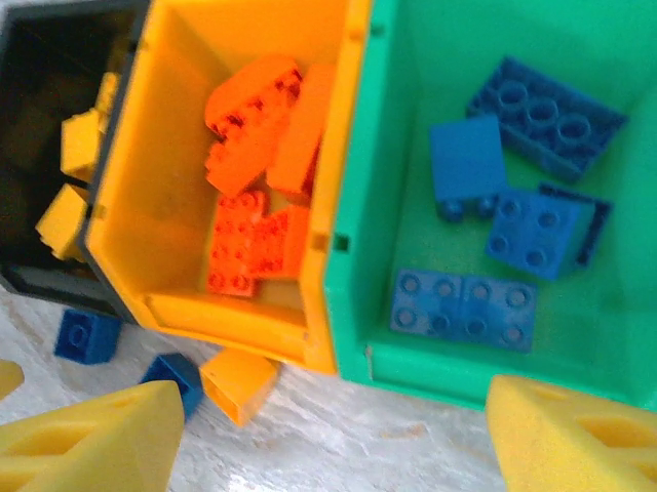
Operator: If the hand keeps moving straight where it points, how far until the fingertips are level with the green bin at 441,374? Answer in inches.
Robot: 2.2 inches
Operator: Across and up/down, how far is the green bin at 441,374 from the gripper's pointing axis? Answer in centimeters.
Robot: right 4.5 centimeters, then down 4.4 centimeters
